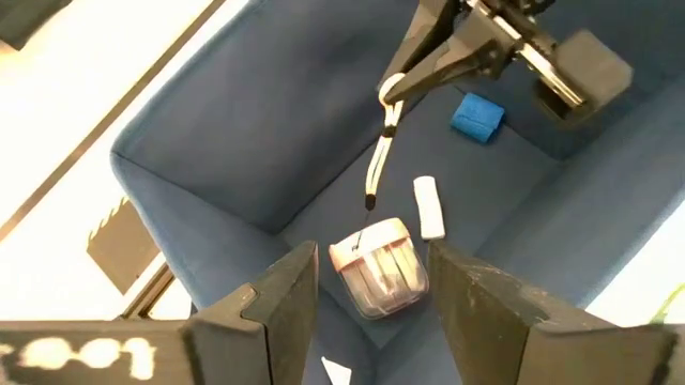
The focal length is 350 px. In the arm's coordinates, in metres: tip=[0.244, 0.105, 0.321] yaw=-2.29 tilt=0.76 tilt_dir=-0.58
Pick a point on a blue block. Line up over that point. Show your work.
Blue block: pixel (478, 113)
Where the gripper would land: (390, 319)
Error right in the image ~ 0.125 m
Error up in the image ~ 0.244 m
Image right, in the arm's axes = (cos(yaw), sin(yaw)) = (cos(-2.29), sin(-2.29)) = (-0.659, -0.752)
Image up, in the arm's axes = (-sin(yaw), cos(yaw)) = (0.752, -0.659)
Move = error right * image right + error up * image up = 0.125 * (-0.659, -0.752) + 0.244 * (0.752, -0.659) = (0.101, -0.255) m
New position = tip + move = (0.244, 0.105) + (0.101, -0.255) = (0.345, -0.150) m
Length of the move = sqrt(0.101**2 + (-0.255)**2) = 0.274 m
Lined up to begin with (within 0.02 m)? 0.274 >= 0.02, so no
